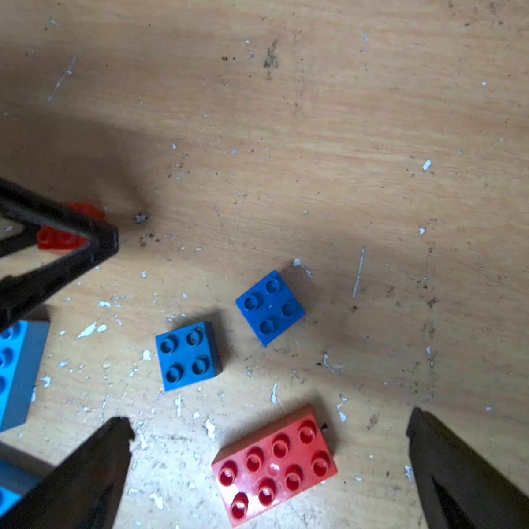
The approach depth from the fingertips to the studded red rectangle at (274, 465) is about 1.4in.
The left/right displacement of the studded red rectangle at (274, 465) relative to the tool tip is 0.3in to the right.
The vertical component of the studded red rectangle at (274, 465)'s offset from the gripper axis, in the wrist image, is 2.9in down.
